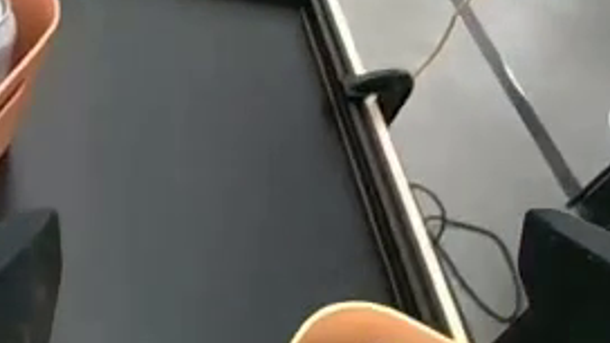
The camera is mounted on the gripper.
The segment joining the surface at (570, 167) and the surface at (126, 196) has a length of 183.8cm.
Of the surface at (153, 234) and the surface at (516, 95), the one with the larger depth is the surface at (516, 95).
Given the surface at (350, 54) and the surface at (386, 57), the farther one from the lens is the surface at (386, 57).
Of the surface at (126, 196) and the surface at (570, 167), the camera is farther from the surface at (570, 167).
